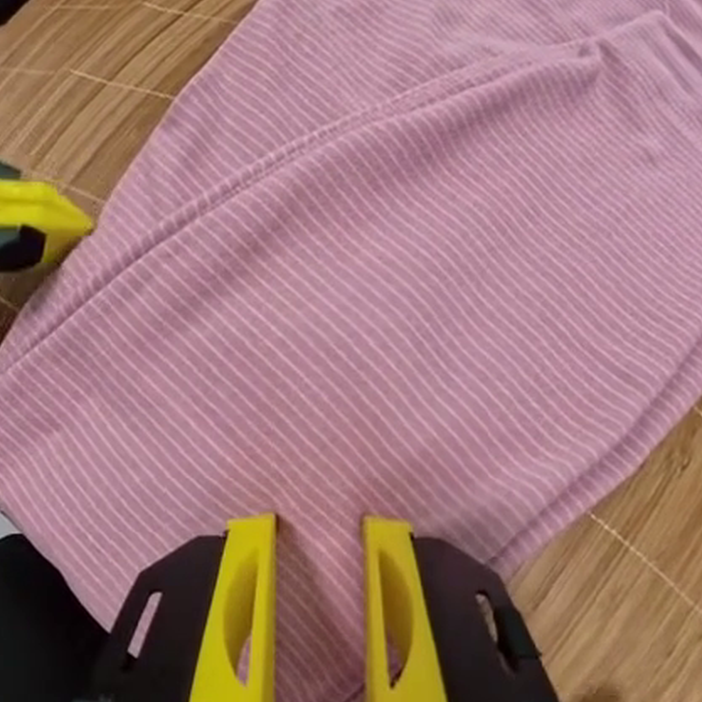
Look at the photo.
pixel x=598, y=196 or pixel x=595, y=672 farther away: pixel x=598, y=196
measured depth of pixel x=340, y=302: 23.9 cm
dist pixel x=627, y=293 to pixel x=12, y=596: 43.2 cm
